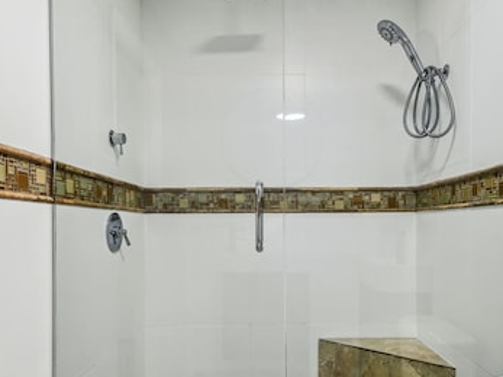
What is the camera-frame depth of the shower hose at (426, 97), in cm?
194.7
